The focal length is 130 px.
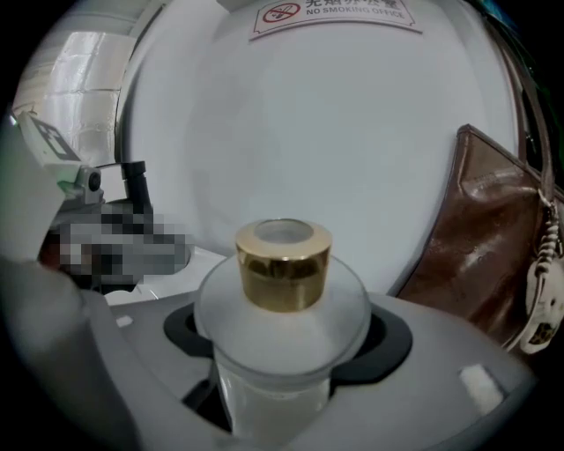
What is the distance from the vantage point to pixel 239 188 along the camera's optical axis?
17.8cm

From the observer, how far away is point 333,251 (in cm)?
15.5

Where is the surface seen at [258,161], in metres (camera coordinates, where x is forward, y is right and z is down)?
(0.157, -0.031, -0.077)

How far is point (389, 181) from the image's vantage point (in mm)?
111

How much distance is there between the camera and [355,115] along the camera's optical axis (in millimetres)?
103

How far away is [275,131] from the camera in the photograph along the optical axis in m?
0.138

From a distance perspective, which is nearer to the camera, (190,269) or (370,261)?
(370,261)

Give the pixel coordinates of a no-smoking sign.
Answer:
(330, 11)

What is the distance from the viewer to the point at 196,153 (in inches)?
7.49

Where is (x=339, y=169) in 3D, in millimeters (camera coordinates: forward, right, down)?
(127, 59, -56)

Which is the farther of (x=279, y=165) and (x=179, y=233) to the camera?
(x=179, y=233)

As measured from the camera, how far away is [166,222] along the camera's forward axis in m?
0.291

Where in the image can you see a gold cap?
(283, 263)

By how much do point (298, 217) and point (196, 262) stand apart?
174 millimetres

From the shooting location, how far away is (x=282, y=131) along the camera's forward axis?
135 millimetres

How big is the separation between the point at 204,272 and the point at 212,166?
0.523 ft

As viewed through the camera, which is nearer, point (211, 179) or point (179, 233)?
point (211, 179)

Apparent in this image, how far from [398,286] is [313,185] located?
0.564 feet

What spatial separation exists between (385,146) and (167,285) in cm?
31.0
